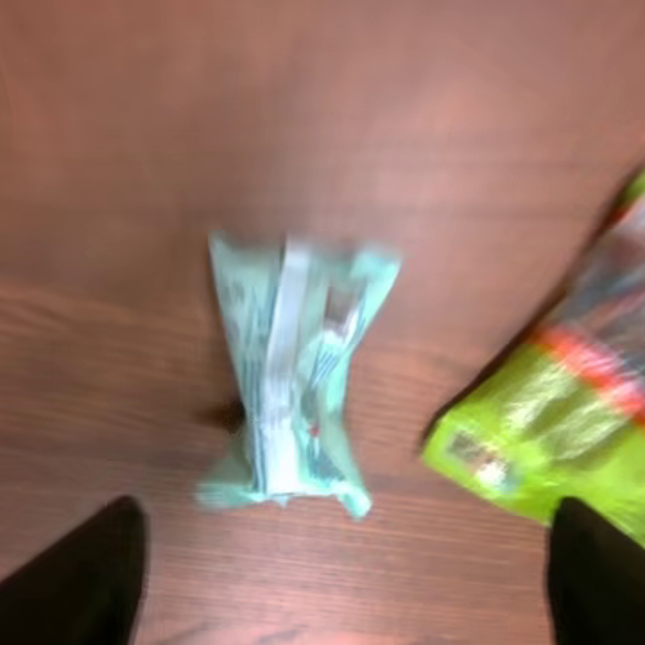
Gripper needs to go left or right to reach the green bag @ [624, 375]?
Right, judging by the image.
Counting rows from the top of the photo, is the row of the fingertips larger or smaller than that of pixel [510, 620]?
The row number is smaller for the fingertips.
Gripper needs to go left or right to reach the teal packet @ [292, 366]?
Left, judging by the image.
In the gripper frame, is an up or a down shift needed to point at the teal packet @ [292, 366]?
It's down in the gripper's frame.
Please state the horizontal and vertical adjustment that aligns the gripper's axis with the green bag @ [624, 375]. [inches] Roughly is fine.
Move 5 in right and 3 in down.
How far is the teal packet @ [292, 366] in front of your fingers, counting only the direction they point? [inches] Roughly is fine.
6 in ahead.
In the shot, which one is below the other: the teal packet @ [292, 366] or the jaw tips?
In the shot, the jaw tips are below the teal packet @ [292, 366].
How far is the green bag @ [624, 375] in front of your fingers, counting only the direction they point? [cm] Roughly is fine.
About 17 cm along the axis.
